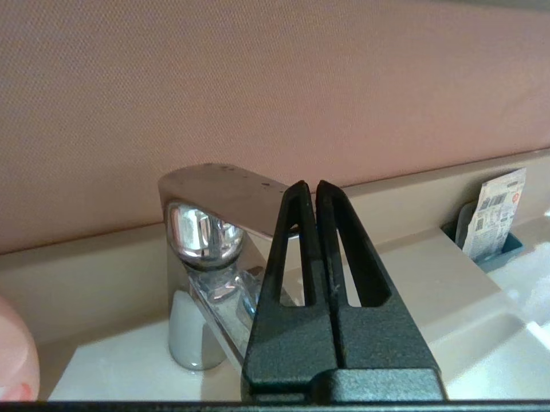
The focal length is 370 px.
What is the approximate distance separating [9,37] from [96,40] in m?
0.032

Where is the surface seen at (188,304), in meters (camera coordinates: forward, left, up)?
(0.216, 0.050, -0.058)

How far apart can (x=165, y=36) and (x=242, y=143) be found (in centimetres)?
7.9

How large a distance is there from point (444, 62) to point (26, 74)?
10.17 inches

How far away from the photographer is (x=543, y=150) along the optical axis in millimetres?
425

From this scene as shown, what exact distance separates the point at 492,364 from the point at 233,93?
325mm

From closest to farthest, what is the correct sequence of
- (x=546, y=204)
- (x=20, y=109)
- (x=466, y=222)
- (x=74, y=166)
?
(x=20, y=109) → (x=74, y=166) → (x=466, y=222) → (x=546, y=204)

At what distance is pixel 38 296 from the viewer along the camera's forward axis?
23.0cm

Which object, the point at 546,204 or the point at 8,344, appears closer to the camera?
the point at 8,344

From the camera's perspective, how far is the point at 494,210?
0.399 metres

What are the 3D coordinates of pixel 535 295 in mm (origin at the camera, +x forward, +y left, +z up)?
(416, -300, -103)

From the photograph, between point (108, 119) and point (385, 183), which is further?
point (385, 183)

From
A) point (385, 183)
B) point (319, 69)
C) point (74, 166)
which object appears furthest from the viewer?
point (385, 183)

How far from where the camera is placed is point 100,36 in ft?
0.543

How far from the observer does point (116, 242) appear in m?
0.236

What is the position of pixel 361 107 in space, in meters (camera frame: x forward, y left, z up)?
(0.261, -0.061, 0.069)

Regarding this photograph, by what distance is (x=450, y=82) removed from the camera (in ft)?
0.932

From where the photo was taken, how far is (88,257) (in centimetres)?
22.9

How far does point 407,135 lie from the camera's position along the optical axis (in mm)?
304

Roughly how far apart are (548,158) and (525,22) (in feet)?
0.703

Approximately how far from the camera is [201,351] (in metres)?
0.247

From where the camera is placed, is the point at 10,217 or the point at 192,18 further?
the point at 10,217

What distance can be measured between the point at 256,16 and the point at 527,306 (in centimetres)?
41.5
